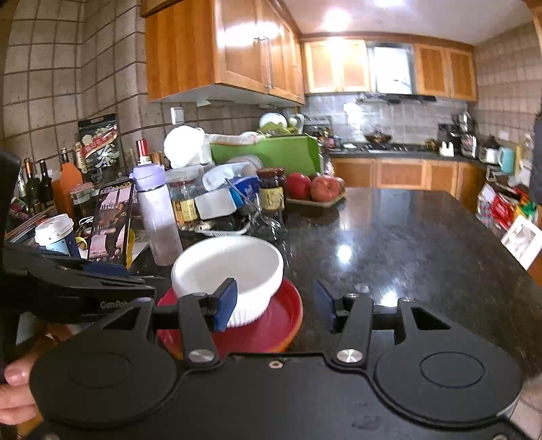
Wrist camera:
[request] What's the z-distance of point (318, 140) from the camera? In mm, please. No need to be exact. Reply in plain English.
[reply] The depth of point (318, 140) is 2707 millimeters.
[request] What's the z-distance of point (303, 262) from the camera? In mm, please. No need to be exact. Reply in plain English.
[reply] The depth of point (303, 262) is 438 millimeters.
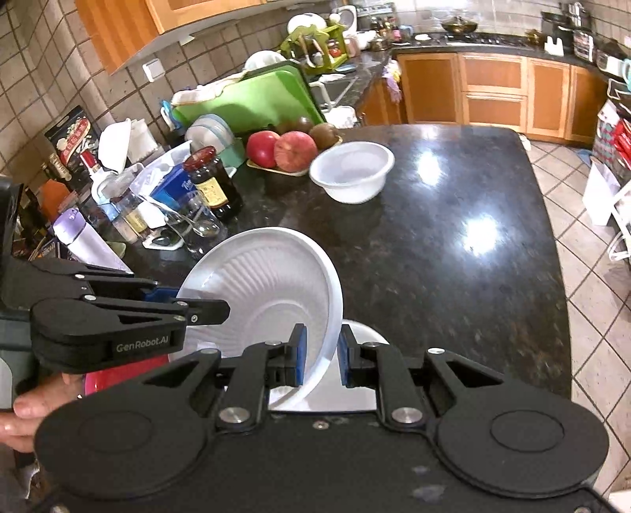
[request] What's the z-distance of point (235, 394) from the camera? In mm, please. No need to be exact. Reply in plain English.
[reply] The depth of point (235, 394) is 63 millimeters.
[request] What's the z-distance of point (199, 376) from the camera? In mm, please. No need to be exact. Reply in plain English.
[reply] The depth of point (199, 376) is 71 millimeters.
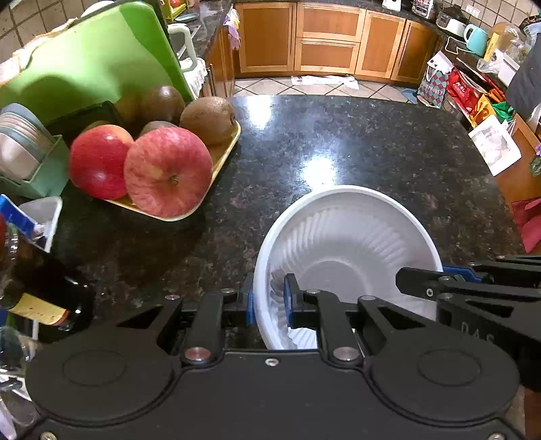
[request] What's the z-distance of point (97, 96) from the camera? In mm, please. No need to be exact. Reply in plain English.
[reply] The depth of point (97, 96) is 316 millimeters.
[request] What's the z-distance of point (185, 137) from the camera? In mm, please. No need to be exact. Reply in plain English.
[reply] The depth of point (185, 137) is 195 millimeters.
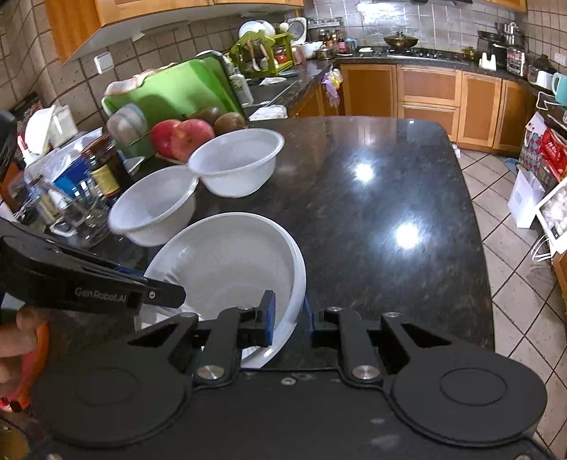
[request] What's the z-distance of point (468, 153) from the camera? In mm, please. No need to be exact. Reply in plain English.
[reply] The depth of point (468, 153) is 2014 millimeters.
[request] What's the z-distance of point (323, 107) from the camera? In mm, please. No need to be exact. Reply in plain English.
[reply] The depth of point (323, 107) is 1676 millimeters.
